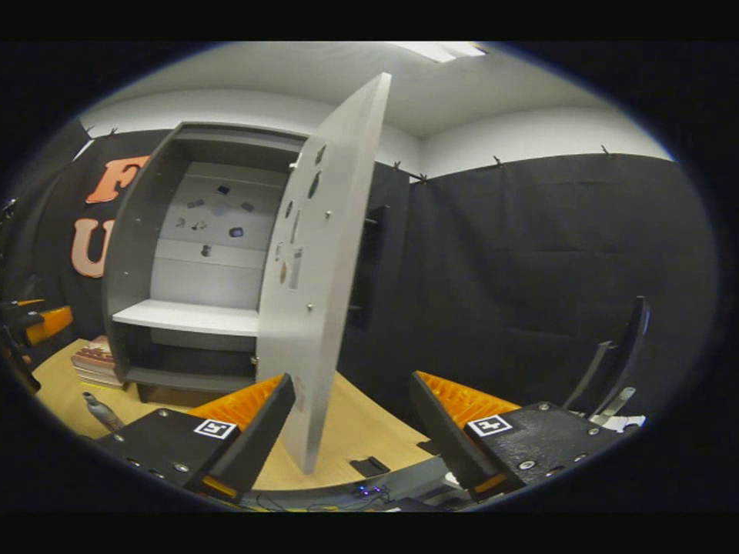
<question>What is the distance between the camera and the white cabinet door at (x=321, y=262)? Answer in a sentence.</question>
<answer>The white cabinet door at (x=321, y=262) sits about 18.6cm away.</answer>
<question>What distance separates the surface at (x=403, y=431) from the camera? Tell me briefly.</question>
<answer>Somewhere near 58.8cm.</answer>
<question>The surface at (x=175, y=368) is how far from the camera? Tell me briefly.</question>
<answer>About 51.6cm from the camera.</answer>
<question>In this picture, how far from the camera is the surface at (x=248, y=425)? Tell me briefly.</question>
<answer>Maybe 7.3cm.</answer>
